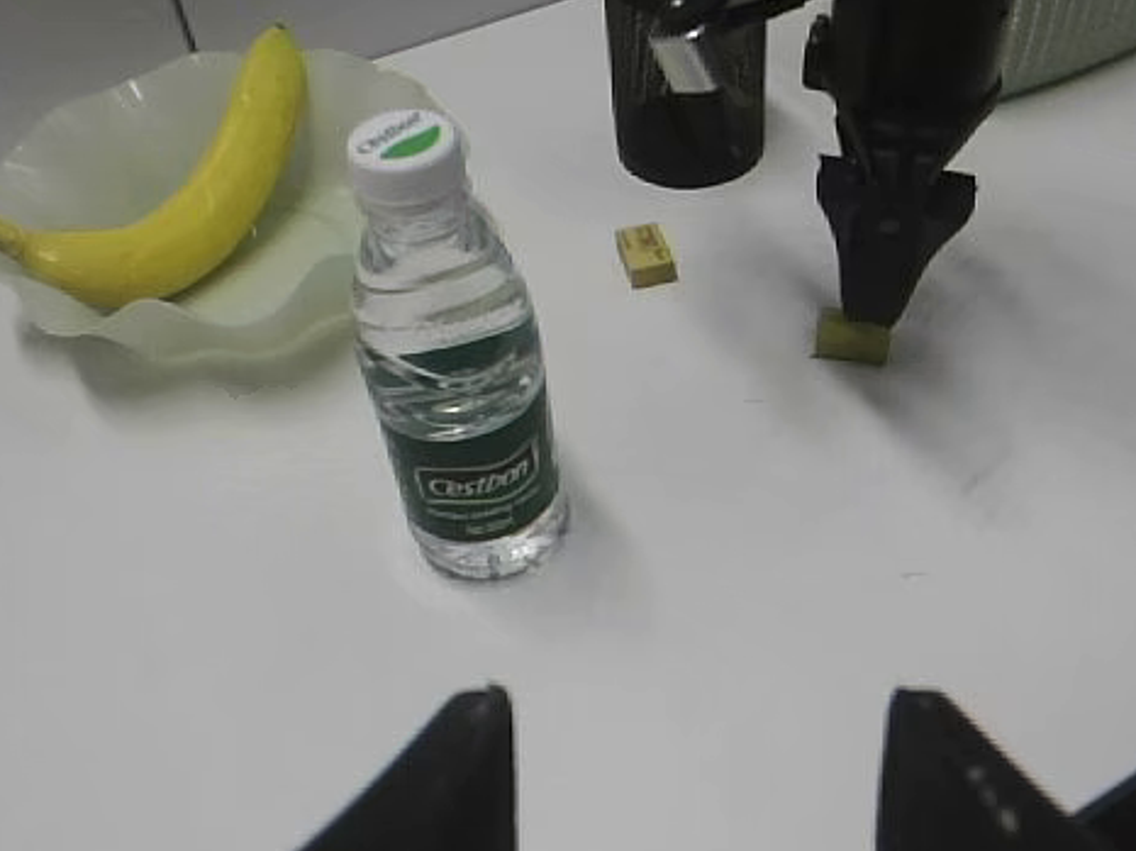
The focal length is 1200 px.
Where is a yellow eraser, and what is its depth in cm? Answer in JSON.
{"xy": [847, 340], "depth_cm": 50.8}
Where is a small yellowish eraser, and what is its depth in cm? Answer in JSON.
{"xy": [642, 242], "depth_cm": 55.9}
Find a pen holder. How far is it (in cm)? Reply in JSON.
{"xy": [678, 142], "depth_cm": 59.1}
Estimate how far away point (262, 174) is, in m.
0.572
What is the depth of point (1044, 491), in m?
0.458
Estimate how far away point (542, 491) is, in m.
0.425
